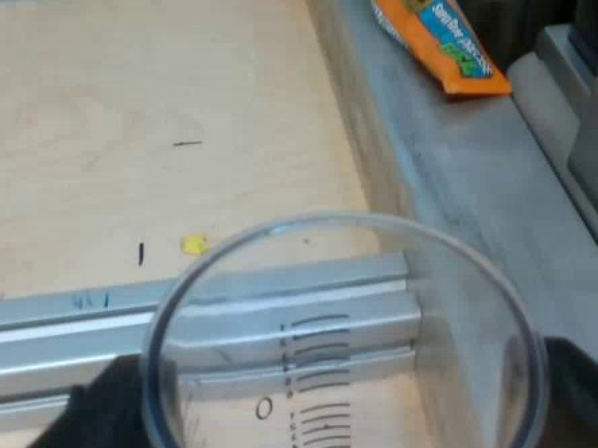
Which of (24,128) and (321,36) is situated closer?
(24,128)

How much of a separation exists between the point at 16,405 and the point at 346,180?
158 mm

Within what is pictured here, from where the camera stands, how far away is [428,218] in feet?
0.827

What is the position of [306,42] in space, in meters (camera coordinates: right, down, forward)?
(0.004, -0.093, 0.421)

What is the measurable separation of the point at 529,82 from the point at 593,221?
70 millimetres

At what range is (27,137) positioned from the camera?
364mm

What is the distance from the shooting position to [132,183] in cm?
34.1

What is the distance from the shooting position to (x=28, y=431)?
0.837 feet

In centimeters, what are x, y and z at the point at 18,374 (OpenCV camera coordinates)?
(-8.1, 4.4, 23.8)

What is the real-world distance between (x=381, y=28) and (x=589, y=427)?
26.5cm

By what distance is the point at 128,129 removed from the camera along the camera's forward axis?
0.368m

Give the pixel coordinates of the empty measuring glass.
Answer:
[323,392]

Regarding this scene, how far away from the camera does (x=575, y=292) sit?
0.752 ft

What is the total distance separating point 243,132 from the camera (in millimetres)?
366

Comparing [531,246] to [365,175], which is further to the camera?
[365,175]

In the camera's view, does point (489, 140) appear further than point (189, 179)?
No

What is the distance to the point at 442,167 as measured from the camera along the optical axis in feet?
0.886

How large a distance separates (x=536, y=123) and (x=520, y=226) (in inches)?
2.16
